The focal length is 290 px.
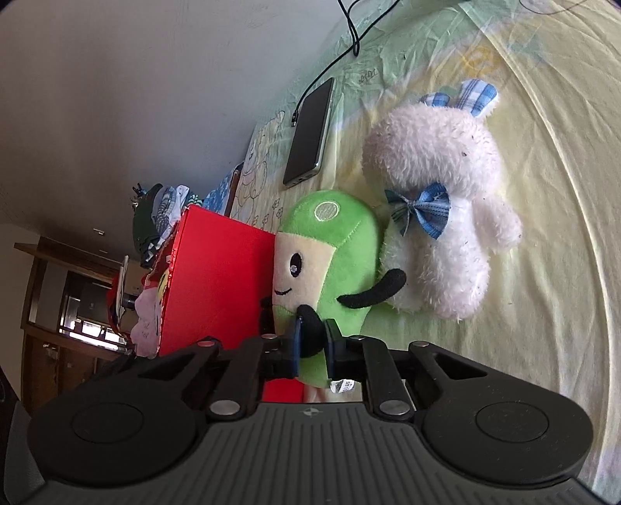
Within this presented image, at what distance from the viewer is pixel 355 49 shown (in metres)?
0.35

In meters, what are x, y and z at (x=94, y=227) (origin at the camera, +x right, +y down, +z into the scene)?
(-1.373, -0.158, 1.440)

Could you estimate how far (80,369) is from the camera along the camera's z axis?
2204mm

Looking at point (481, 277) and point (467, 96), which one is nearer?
point (481, 277)

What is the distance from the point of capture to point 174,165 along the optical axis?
33.11 inches

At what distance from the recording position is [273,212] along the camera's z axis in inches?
15.47

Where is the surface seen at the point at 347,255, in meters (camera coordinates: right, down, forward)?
(0.019, 0.002, 0.155)

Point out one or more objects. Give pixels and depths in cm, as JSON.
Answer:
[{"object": "red box", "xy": [217, 279], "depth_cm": 21.7}, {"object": "green plush", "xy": [334, 248], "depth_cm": 15.5}]

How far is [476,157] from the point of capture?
113mm

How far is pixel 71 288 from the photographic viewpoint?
125.96 inches

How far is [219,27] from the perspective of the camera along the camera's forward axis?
1.320ft

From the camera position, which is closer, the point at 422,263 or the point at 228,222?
the point at 422,263

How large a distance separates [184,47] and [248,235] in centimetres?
49.3

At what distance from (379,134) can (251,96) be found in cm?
55.2

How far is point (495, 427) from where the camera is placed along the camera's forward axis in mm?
43

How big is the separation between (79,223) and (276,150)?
171.9 cm

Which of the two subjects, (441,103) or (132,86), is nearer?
(441,103)

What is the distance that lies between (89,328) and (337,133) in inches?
188.85
